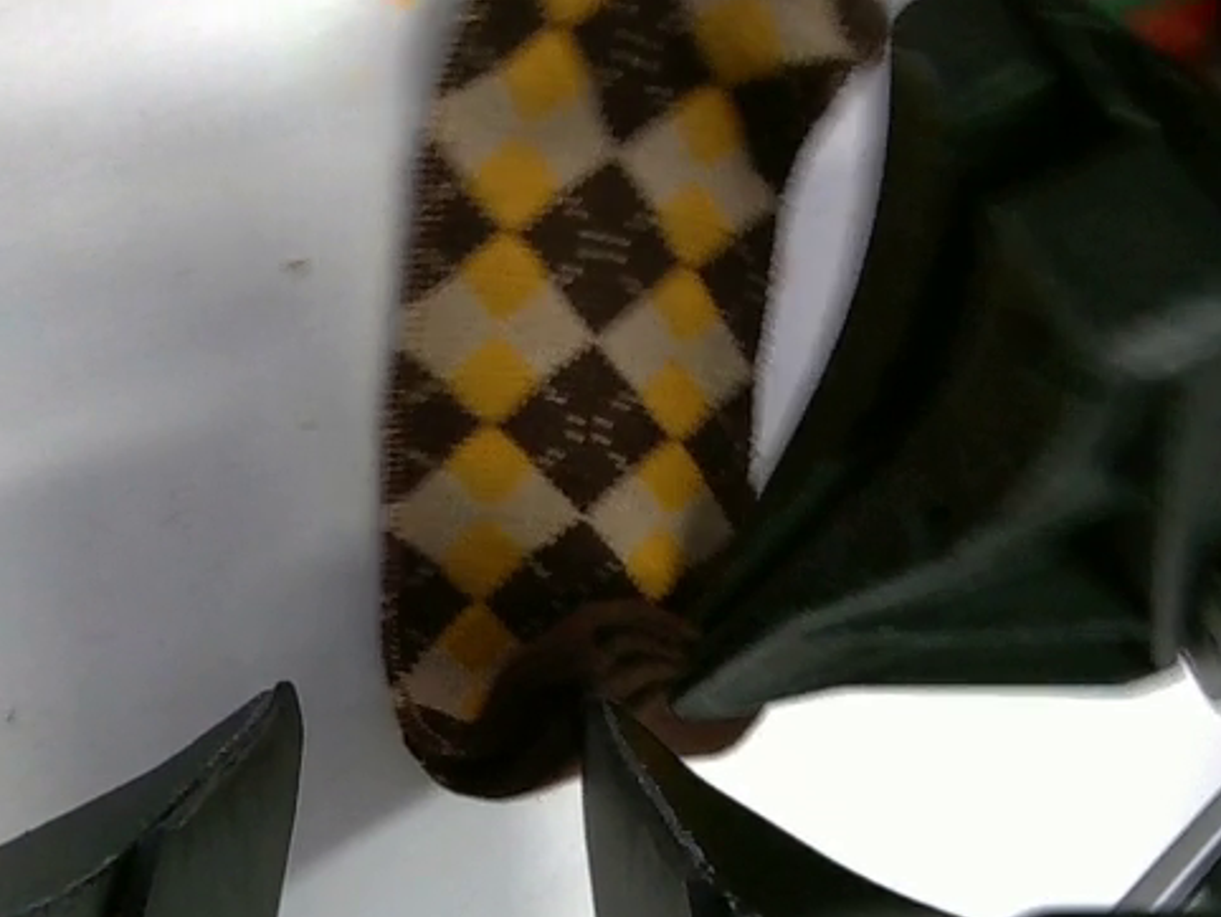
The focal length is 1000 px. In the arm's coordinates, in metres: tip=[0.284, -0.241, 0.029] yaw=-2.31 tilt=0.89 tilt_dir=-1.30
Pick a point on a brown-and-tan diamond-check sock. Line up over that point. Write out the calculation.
Brown-and-tan diamond-check sock: pixel (614, 135)
Where the gripper would land: (407, 702)
Error right in the picture ≈ 0.035 m
Error up in the picture ≈ 0.089 m
Picture right, in the arm's axes = (cos(yaw), sin(yaw)) = (cos(-2.31), sin(-2.31)) = (-0.674, -0.739)
Picture up, in the arm's axes = (-sin(yaw), cos(yaw)) = (0.739, -0.674)
Move = error right × picture right + error up × picture up = 0.035 × (-0.674, -0.739) + 0.089 × (0.739, -0.674) = (0.042, -0.086) m
New position = tip + move = (0.284, -0.241) + (0.042, -0.086) = (0.326, -0.327) m
Length of the move = √(0.042² + (-0.086)²) = 0.096 m
Lined up before moving (within 0.02 m)? 0.096 ≥ 0.02, so no
